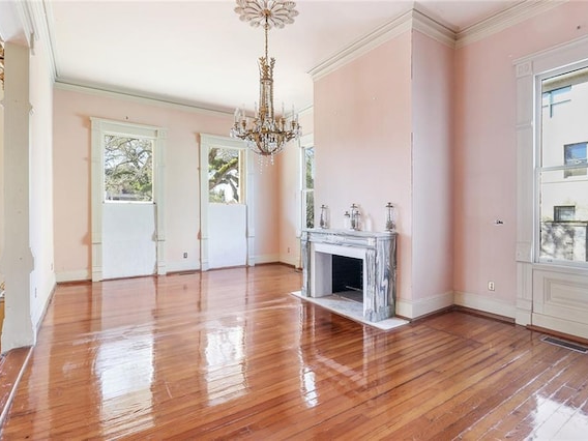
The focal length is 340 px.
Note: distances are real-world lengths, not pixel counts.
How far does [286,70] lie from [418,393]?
4522 millimetres

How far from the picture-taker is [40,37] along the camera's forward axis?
379 centimetres

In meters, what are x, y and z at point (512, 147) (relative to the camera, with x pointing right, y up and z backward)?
(2.34, 0.78, -3.53)

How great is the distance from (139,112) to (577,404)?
6.95 m

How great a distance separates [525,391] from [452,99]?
10.5 feet

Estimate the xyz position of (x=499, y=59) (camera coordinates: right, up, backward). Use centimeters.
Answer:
(226, 177, -364)

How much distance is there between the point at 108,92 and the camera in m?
5.92

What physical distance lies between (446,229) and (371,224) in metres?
0.90

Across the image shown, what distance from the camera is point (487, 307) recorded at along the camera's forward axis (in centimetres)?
377

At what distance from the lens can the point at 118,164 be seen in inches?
242

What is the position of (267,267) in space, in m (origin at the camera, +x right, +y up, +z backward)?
(-0.56, -1.01, -7.25)

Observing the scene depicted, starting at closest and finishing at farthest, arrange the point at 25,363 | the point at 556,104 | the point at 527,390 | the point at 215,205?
1. the point at 527,390
2. the point at 25,363
3. the point at 556,104
4. the point at 215,205

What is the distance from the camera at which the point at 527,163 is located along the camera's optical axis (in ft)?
11.2

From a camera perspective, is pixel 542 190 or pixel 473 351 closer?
pixel 473 351

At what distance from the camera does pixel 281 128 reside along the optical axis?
3.65m

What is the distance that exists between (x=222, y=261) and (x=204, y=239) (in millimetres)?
604

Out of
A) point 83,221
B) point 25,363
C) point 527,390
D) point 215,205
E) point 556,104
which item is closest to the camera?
point 527,390

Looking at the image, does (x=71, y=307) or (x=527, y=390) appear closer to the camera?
(x=527, y=390)

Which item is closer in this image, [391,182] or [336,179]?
[391,182]

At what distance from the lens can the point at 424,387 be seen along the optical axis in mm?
2289

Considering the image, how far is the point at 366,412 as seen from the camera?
2.02m

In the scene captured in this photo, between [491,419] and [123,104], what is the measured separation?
22.1 feet

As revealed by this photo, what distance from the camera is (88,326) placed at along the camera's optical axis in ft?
11.9
